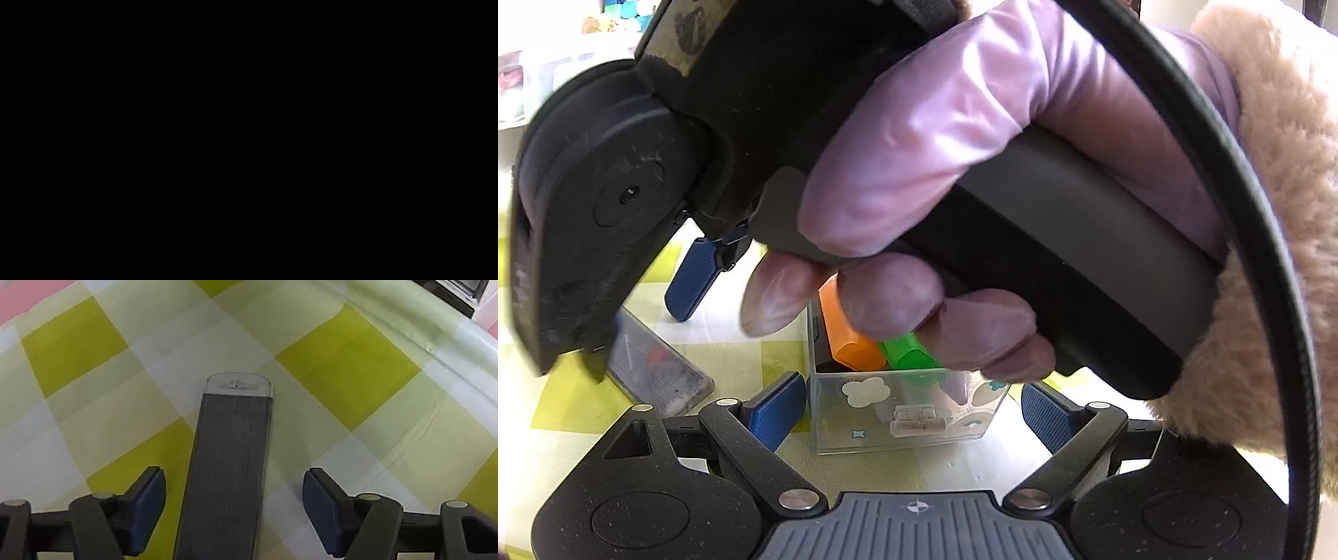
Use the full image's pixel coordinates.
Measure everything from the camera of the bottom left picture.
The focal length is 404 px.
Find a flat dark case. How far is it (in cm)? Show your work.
Location: (229, 467)
Endpoints: (186, 477), (264, 488)
Apparent size = sqrt((264 - 186)^2 + (488 - 477)^2) = 79 px
Actual size: about 3.0 cm
Distance from the camera = focal length * actual size / apparent size = 404 * 3.0 / 79 = 15.3 cm
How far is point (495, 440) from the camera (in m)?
0.164
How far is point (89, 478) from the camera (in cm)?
17.6
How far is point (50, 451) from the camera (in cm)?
18.6
